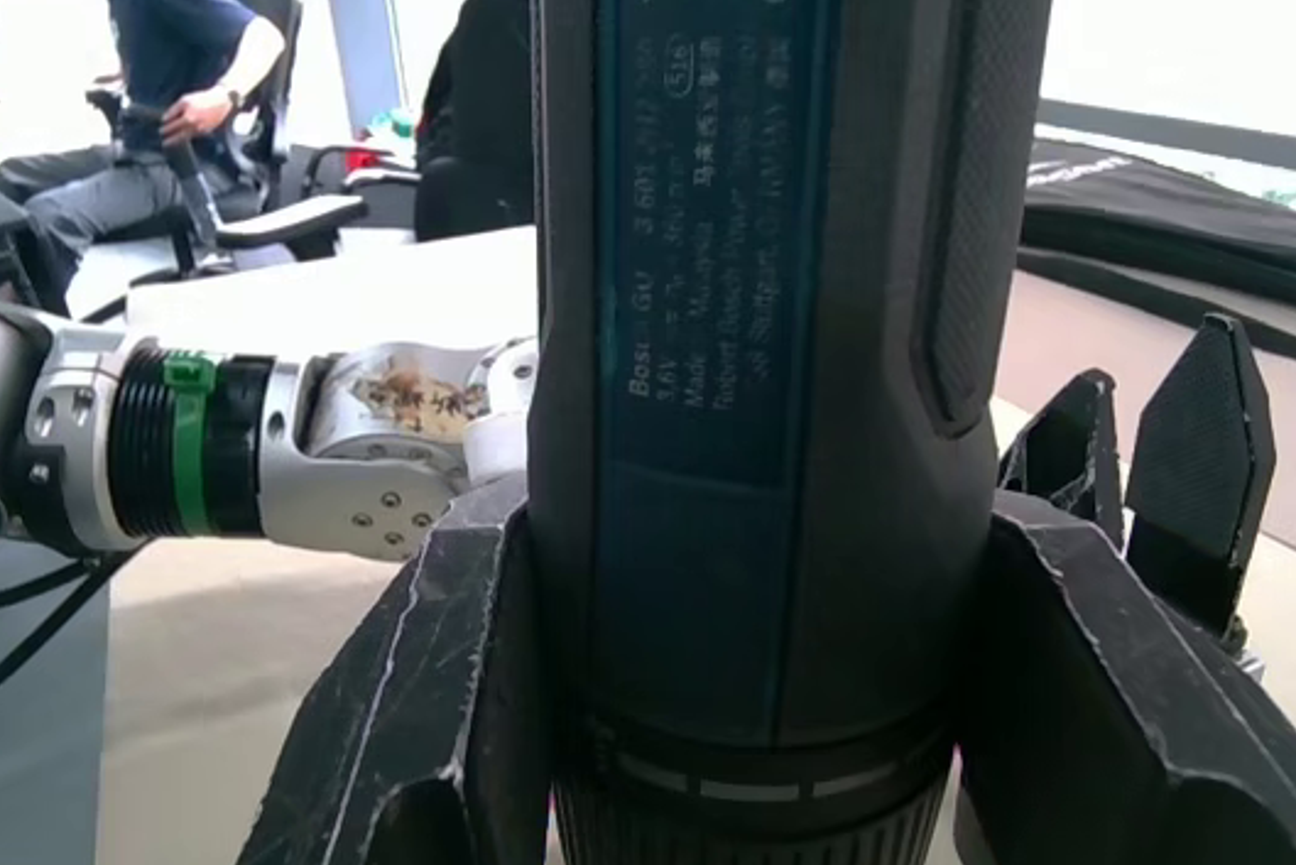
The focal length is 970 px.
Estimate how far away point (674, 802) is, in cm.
7.6
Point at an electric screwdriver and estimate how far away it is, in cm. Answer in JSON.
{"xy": [797, 3], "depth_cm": 5.8}
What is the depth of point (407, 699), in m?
0.061
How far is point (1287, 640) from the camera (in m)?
0.293
